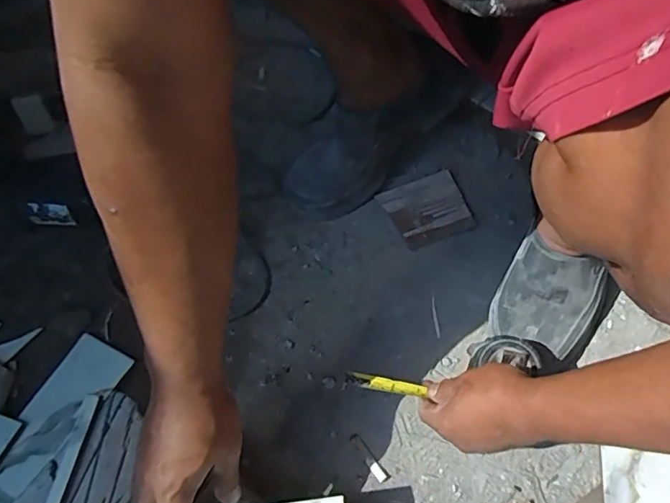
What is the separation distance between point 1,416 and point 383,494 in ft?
1.412

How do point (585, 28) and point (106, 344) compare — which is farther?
point (106, 344)

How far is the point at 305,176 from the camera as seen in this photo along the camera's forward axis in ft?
2.272

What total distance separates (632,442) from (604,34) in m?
0.276

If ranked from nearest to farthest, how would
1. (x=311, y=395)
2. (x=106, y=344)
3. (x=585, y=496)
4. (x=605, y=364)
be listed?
(x=605, y=364) → (x=585, y=496) → (x=311, y=395) → (x=106, y=344)

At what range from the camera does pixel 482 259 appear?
0.631 metres

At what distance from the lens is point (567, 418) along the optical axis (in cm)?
36.6

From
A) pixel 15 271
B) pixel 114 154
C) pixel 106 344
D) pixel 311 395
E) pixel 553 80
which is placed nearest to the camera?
pixel 553 80

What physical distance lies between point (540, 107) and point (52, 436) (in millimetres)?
603

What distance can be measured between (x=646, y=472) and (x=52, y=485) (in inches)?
21.44

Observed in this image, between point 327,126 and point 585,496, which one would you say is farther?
point 327,126

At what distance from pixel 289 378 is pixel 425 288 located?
19.0 cm

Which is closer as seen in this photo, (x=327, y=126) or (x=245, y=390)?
(x=245, y=390)

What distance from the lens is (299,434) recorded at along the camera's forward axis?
582 millimetres

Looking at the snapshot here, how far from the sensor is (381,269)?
25.67 inches

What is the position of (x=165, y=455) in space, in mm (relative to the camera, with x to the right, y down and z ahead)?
(-129, 159, 416)

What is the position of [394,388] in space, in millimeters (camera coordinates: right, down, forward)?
(62, 140, 531)

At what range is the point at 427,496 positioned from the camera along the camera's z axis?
53.7cm

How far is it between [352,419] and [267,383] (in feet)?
0.352

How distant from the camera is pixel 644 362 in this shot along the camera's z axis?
0.331m

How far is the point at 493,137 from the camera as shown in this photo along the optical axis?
694mm

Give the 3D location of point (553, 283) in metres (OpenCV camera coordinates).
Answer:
(0.228, 0.035, 0.540)

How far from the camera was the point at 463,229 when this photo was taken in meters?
0.653
